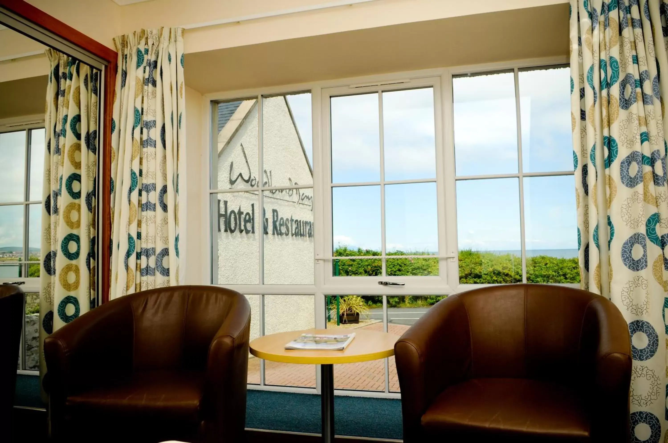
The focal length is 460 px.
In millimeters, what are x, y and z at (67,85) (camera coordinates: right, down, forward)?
(-1533, -780, 2674)

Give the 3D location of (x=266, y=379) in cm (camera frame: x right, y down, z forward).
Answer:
(-48, 112, 330)

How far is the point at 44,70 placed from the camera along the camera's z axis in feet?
8.16

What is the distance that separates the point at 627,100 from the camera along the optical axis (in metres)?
2.25

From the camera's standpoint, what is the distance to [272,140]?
3.38 m

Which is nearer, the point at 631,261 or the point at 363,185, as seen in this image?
the point at 631,261

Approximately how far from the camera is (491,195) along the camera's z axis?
9.74 feet

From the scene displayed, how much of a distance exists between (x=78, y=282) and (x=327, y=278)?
1525 millimetres

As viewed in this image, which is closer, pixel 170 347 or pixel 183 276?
pixel 170 347

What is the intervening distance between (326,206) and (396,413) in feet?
4.57

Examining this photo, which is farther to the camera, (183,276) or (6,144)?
(183,276)

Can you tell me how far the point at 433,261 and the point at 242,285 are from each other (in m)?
1.36

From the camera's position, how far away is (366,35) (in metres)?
2.63

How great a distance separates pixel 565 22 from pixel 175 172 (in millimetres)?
2366

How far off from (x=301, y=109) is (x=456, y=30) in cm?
123

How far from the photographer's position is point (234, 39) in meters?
2.78

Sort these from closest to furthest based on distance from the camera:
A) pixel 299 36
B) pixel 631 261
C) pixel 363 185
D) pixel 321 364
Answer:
pixel 321 364, pixel 631 261, pixel 299 36, pixel 363 185

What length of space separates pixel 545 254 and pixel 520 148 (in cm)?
68

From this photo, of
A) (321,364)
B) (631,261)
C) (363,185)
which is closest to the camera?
(321,364)

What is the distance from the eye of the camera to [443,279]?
2.97m

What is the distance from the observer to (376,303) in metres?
3.07

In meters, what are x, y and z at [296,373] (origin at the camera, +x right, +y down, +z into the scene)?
(-0.27, 1.09, 3.32)

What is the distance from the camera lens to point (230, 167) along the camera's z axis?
11.4 feet
